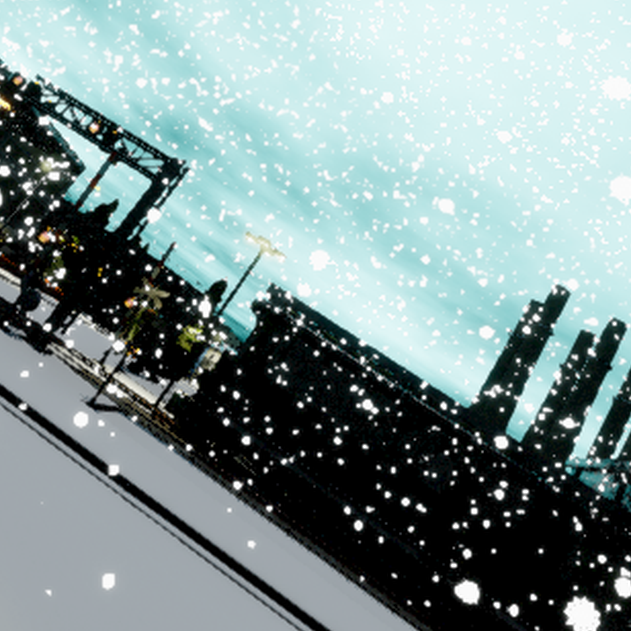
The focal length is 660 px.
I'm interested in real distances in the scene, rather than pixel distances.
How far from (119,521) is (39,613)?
516cm

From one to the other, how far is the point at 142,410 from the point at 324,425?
7.89 m

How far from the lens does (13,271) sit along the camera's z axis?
61220mm

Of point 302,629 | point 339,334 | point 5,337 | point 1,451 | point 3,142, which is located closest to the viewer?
point 1,451

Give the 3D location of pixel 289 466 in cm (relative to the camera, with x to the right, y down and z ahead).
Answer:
(-120, 609, 2956)

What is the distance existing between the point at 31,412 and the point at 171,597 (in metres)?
6.00

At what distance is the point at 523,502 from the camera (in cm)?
4684

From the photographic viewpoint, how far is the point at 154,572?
11.2 metres

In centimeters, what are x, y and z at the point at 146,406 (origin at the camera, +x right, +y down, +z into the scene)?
(-765, 380, 3018)

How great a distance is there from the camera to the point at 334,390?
4809 cm

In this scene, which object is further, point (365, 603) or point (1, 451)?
point (365, 603)

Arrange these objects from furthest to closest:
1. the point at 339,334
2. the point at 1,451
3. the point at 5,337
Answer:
1. the point at 339,334
2. the point at 5,337
3. the point at 1,451

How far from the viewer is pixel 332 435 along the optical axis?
98.3ft

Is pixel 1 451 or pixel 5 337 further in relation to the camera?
pixel 5 337

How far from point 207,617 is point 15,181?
223 ft

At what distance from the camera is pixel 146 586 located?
10.4m

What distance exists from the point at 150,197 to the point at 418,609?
18546 mm

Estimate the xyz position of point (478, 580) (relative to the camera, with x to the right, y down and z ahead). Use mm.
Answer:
(6414, 10236, 29057)

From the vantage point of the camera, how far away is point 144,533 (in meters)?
12.8

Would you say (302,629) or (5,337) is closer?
(302,629)

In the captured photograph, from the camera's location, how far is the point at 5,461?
36.3 feet

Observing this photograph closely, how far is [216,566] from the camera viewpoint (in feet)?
46.2

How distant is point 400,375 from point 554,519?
1316cm
